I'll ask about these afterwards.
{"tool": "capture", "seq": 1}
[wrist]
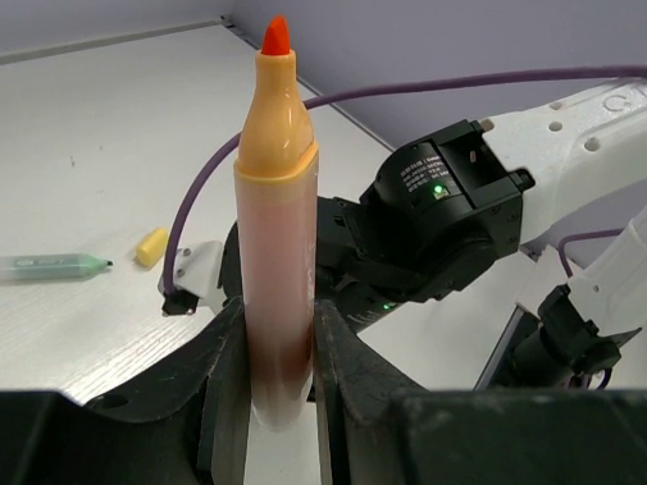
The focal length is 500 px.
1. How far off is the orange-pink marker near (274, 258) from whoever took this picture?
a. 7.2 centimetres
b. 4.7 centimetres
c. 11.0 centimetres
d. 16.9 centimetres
c.
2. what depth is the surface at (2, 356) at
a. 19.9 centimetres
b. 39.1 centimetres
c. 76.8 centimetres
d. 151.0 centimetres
b.
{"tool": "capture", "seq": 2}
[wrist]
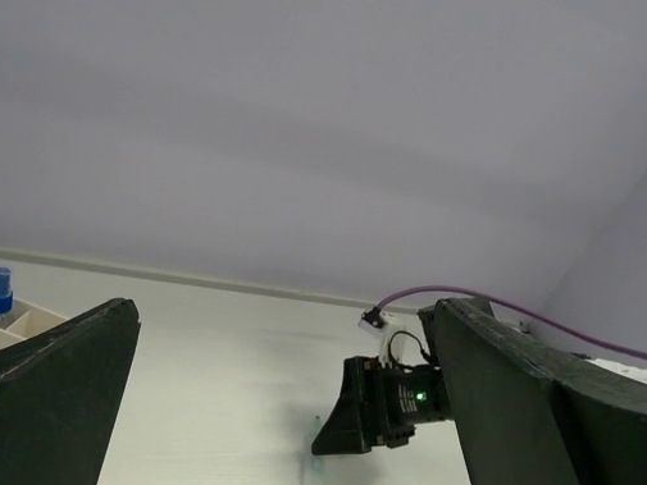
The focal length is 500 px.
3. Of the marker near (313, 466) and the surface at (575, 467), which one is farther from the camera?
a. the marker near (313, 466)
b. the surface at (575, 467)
a.
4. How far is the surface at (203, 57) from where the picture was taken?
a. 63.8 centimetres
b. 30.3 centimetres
a.
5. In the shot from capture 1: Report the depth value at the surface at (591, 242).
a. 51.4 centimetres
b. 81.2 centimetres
b.
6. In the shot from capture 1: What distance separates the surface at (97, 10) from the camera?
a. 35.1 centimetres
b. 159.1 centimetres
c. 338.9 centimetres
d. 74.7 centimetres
d.
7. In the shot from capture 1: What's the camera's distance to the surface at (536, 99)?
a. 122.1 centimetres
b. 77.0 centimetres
b.
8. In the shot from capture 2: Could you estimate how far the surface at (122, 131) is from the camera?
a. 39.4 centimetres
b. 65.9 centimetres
b.
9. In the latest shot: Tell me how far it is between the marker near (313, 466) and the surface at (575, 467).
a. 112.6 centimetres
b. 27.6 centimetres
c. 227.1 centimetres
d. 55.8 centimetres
d.
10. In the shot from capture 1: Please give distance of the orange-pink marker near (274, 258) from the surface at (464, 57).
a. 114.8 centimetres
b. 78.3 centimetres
b.
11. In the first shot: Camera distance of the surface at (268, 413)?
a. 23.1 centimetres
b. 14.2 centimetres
b.
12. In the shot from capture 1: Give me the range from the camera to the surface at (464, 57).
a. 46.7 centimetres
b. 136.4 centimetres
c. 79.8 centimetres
c.
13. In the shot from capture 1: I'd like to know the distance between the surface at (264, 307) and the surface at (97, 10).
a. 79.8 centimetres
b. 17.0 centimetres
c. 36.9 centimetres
a.
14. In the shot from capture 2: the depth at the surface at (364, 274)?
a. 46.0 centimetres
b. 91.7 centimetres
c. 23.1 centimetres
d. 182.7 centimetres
b.
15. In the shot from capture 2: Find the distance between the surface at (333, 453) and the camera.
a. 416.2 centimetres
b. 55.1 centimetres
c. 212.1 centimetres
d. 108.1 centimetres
b.
